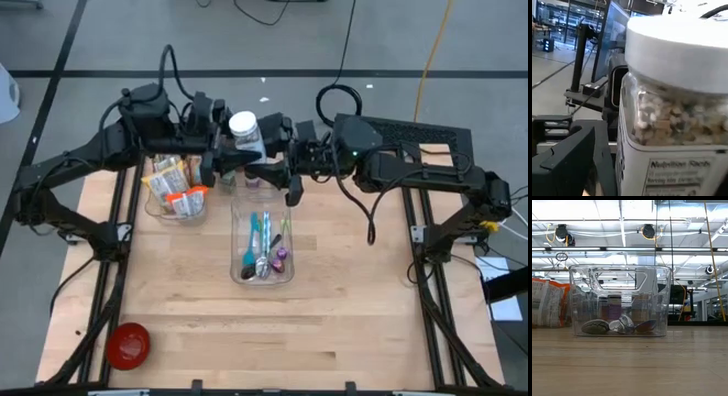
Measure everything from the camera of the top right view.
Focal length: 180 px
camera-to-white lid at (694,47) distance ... 5.1 cm
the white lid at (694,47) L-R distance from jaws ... 1.0 cm right
